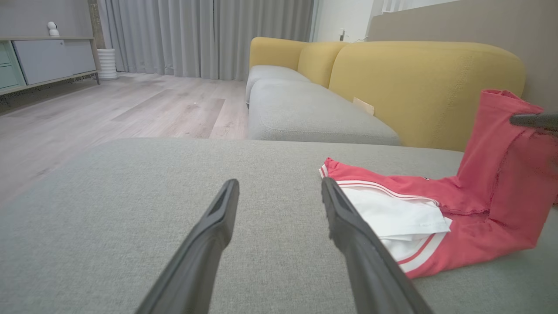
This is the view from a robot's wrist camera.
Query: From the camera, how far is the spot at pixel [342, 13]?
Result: 2.186m
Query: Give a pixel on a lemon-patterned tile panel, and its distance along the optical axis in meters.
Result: no lemon-patterned tile panel visible
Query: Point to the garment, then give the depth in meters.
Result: [435, 218], 0.262m
